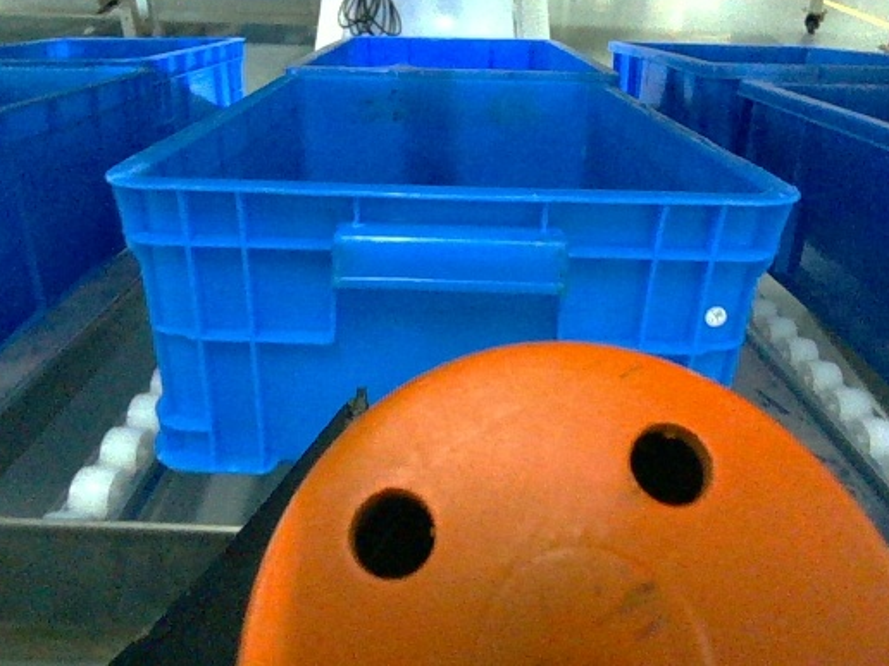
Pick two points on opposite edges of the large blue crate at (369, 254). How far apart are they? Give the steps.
True span ≈ 30.7 cm
Edges: (148, 297), (772, 177)
Span in pixels = √((772 − 148)² + (297 − 177)²) = 635 px
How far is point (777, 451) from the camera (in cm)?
7.3
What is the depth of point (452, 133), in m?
0.70
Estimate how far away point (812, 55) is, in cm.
111.1
